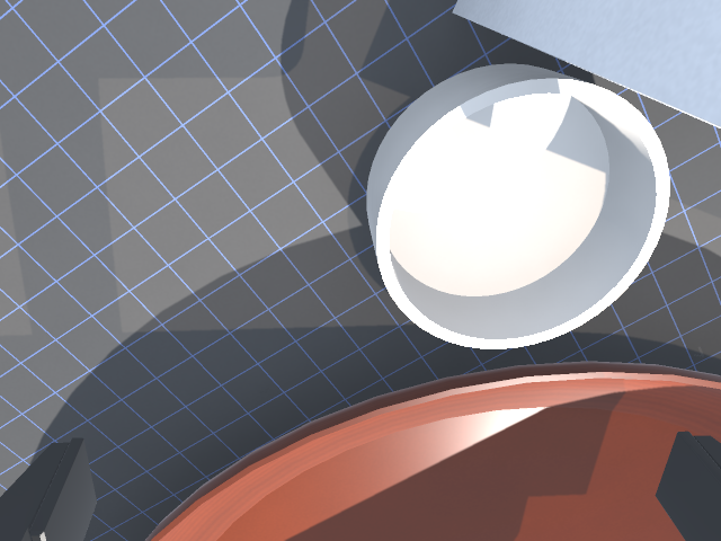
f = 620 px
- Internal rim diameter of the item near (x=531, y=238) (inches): 2.0
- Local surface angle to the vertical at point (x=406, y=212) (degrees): 90
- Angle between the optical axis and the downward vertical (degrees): 30
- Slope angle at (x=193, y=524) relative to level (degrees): 23
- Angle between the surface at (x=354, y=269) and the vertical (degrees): 90
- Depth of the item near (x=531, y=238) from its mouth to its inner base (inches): 0.6
